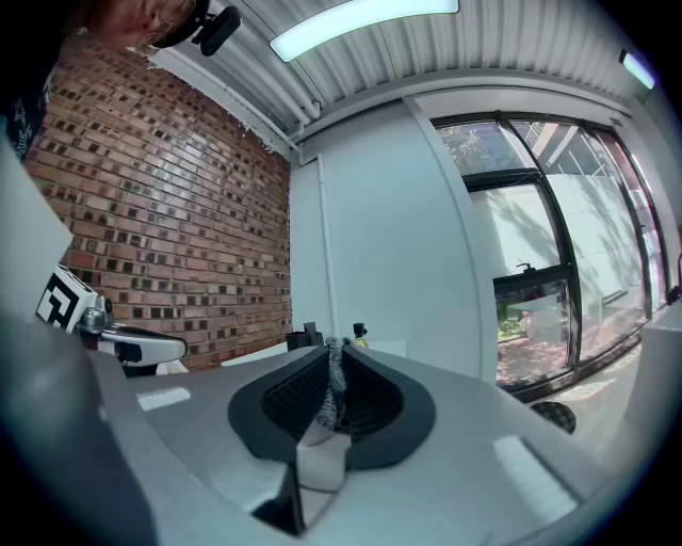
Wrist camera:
How far does the point at column 319, row 137 sit from the point at column 468, row 306?
(A) 21.9 inches
(B) 76.4 inches
(C) 142.8 inches
(D) 40.9 inches
B
From the camera, how far is the point at column 319, row 137?
(A) 54.9 inches
(B) 29.6 inches
A
I'd like to know which is nearer the camera: the point at column 346, row 131 or the point at column 204, row 212.
(A) the point at column 204, row 212
(B) the point at column 346, row 131
A
how far away is the point at column 468, row 306 from the camera in this shot
(A) 49.0 inches
(B) 16.2 inches
(C) 28.1 inches
C
How far is it from the point at column 346, row 131 over to the point at column 477, row 174?
(A) 486.8 inches
(B) 223.7 inches
(C) 47.2 inches
(D) 102.8 inches
C
